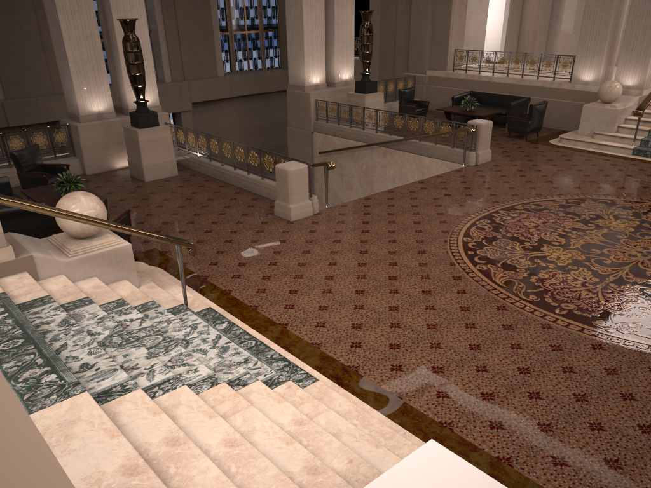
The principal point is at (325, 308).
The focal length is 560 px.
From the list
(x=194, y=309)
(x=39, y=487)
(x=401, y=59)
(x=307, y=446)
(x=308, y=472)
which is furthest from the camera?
(x=401, y=59)

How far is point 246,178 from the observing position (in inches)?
399

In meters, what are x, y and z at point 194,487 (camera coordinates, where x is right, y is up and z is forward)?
(-0.67, -0.92, 2.88)

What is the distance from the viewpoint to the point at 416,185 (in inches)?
406

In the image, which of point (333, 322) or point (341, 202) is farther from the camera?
point (341, 202)

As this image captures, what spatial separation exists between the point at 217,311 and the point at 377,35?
15512 mm

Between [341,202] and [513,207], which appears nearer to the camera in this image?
[513,207]

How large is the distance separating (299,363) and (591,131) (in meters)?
10.9

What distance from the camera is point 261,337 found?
5.72 meters

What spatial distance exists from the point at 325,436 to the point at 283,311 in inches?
103

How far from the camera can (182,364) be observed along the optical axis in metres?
4.30

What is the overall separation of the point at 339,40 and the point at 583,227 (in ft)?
30.3

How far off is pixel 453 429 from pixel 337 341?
5.29 ft

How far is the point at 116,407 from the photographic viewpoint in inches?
136

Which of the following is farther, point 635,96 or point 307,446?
point 635,96

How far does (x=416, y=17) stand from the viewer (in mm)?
16758

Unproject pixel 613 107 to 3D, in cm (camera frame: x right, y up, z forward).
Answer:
(638, 444, 1240)

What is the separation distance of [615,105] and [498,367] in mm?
10031

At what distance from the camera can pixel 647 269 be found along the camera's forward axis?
276 inches

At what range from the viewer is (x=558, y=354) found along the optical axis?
5.36 meters

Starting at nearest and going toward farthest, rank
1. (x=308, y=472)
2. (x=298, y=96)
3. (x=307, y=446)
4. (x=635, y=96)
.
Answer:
(x=308, y=472)
(x=307, y=446)
(x=635, y=96)
(x=298, y=96)

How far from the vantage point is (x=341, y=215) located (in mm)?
8930

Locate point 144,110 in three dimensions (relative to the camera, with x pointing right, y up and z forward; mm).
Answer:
(-3412, 3725, 10565)
